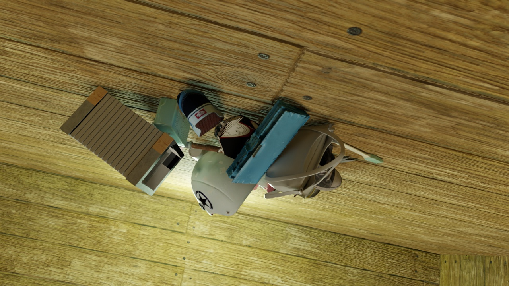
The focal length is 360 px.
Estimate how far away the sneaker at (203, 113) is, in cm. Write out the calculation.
Edge pixels: (184, 89), (212, 128)
True span across the line of sight ≈ 11.6 cm
Span in pixels = √((212 − 184)² + (128 − 89)²) = 48 px
Distance from the camera = focal length × true span ÷ span in pixels = 360 × 11.6 ÷ 48 = 87.0 cm
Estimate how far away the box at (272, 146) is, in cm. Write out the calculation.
Edge pixels: (293, 105), (235, 182)
True span across the line of sight ≈ 22.5 cm
Span in pixels = √((293 − 235)² + (182 − 105)²) = 96 px
Distance from the camera = focal length × true span ÷ span in pixels = 360 × 22.5 ÷ 96 = 84.4 cm
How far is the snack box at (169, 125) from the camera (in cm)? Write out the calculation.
Edge pixels: (161, 98), (187, 146)
True span across the line of sight ≈ 14.9 cm
Span in pixels = √((187 − 161)² + (146 − 98)²) = 55 px
Distance from the camera = focal length × true span ÷ span in pixels = 360 × 14.9 ÷ 55 = 97.5 cm
